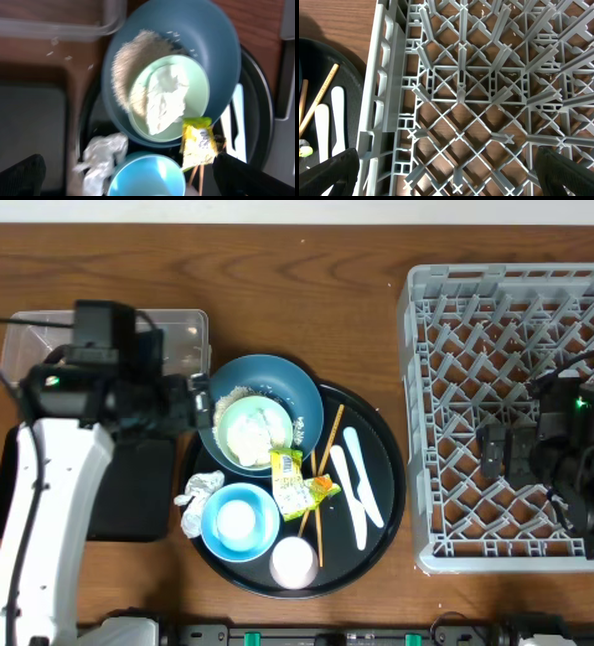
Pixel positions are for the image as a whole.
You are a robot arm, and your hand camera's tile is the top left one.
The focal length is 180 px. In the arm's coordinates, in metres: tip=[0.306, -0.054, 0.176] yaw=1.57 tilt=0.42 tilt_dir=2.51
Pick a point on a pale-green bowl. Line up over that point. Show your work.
Pale-green bowl: at (194, 82)
Spot straight below the gripper: (98, 109)
Error right in the picture ≈ 0.134 m
Error up in the picture ≈ 0.040 m
Picture right, in the arm's axes = (cos(yaw), sin(yaw)) = (cos(1.57), sin(1.57)) = (0.001, 1.000)
Picture up, in the arm's axes = (-sin(yaw), cos(yaw)) = (-1.000, 0.001)
Move = error right · picture right + error up · picture up = 0.134 · (0.001, 1.000) + 0.040 · (-1.000, 0.001) = (-0.040, 0.134) m
Target = tip + move = (0.306, -0.054) + (-0.040, 0.134) = (0.266, 0.080) m
Length of the move = √((-0.040)² + 0.134²) = 0.140 m
Lined up before moving (within 0.02 m)? 0.140 ≥ 0.02, so no
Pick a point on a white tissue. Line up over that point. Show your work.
White tissue: at (164, 107)
Spot straight below the gripper: (98, 109)
Error right in the picture ≈ 0.085 m
Error up in the picture ≈ 0.007 m
Picture right, in the arm's axes = (cos(yaw), sin(yaw)) = (cos(1.57), sin(1.57)) = (0.001, 1.000)
Picture up, in the arm's axes = (-sin(yaw), cos(yaw)) = (-1.000, 0.001)
Move = error right · picture right + error up · picture up = 0.085 · (0.001, 1.000) + 0.007 · (-1.000, 0.001) = (-0.007, 0.085) m
Target = tip + move = (0.306, -0.054) + (-0.007, 0.085) = (0.299, 0.031) m
Length of the move = √((-0.007)² + 0.085²) = 0.085 m
Lined up before moving (within 0.02 m)? 0.085 ≥ 0.02, so no
